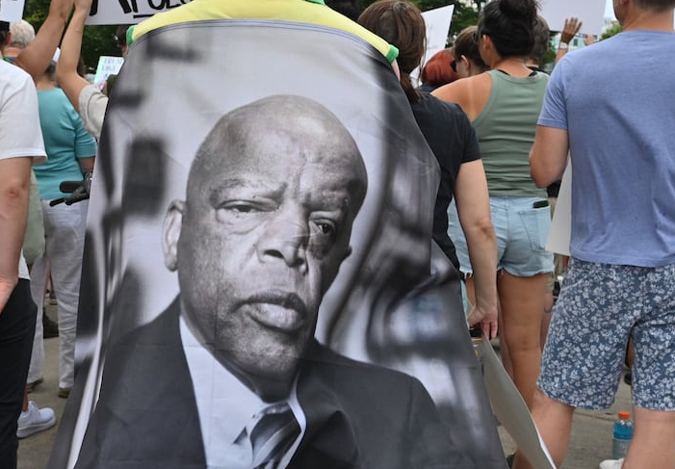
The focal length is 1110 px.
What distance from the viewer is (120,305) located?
6.22ft

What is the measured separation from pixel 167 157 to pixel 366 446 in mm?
602

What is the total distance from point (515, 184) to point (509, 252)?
0.32 m

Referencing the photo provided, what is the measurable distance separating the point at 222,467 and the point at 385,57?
30.6 inches

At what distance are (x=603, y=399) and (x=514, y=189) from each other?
1.31 m

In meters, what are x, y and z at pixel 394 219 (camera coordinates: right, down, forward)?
(0.10, -0.03, 1.97)

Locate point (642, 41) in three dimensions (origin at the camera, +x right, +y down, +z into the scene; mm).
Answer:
(990, -629, 3703)

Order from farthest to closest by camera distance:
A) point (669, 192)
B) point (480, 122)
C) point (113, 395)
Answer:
point (480, 122) > point (669, 192) > point (113, 395)

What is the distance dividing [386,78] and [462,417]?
0.62 metres

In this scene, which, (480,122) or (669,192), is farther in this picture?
(480,122)

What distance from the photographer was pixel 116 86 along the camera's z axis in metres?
1.98

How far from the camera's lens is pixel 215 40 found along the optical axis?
1.93 metres

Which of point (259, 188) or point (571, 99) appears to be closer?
point (259, 188)

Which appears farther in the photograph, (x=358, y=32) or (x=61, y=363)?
(x=61, y=363)

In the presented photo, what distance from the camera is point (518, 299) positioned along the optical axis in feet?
15.8

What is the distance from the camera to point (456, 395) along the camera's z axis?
201 cm

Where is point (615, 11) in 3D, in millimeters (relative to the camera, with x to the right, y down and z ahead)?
(940, -759, 3845)

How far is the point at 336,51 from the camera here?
6.41ft

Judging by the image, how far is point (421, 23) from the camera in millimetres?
4030

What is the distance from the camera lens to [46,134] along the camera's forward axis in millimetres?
5609

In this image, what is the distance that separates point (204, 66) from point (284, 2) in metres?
0.19

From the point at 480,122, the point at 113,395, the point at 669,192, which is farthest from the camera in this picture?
the point at 480,122

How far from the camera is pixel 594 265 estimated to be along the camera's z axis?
3774 mm
